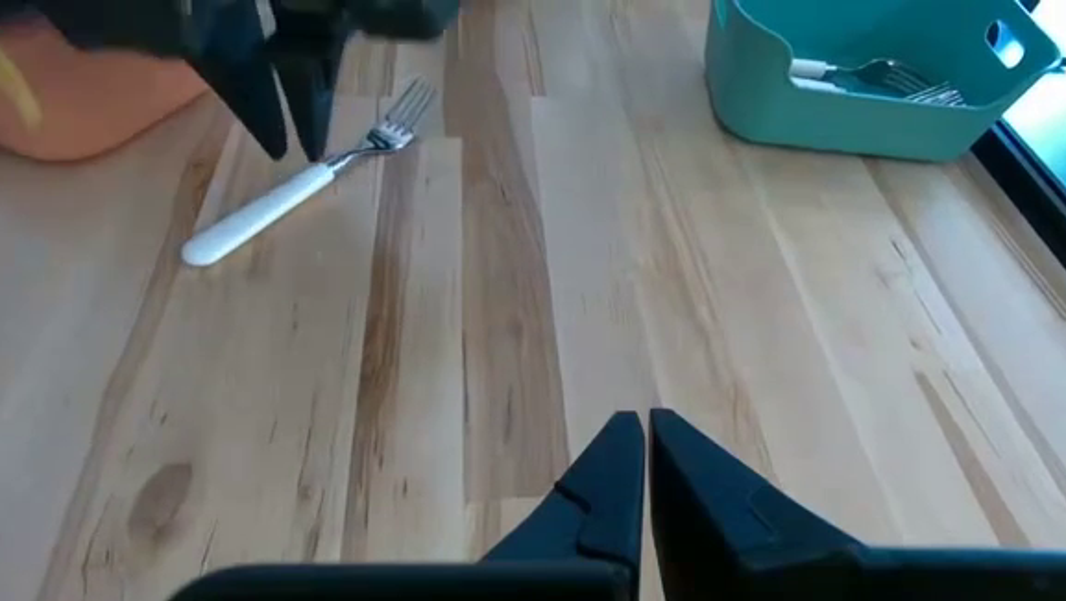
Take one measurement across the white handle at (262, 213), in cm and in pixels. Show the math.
Physical size ≈ 8.6 cm
Edges: (186, 260), (331, 172)
Apparent size = √((331 - 186)² + (260 - 172)²) = 170 px
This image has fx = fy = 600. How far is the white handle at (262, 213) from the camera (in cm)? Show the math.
Distance = focal length · physical size / apparent size = 600 · 8.6 / 170 = 30.4 cm
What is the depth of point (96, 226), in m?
0.290
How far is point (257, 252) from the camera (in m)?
0.295
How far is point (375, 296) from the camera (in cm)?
28.8
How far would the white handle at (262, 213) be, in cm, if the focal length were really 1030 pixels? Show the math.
Distance = focal length · physical size / apparent size = 1030 · 8.6 / 170 = 52.1 cm
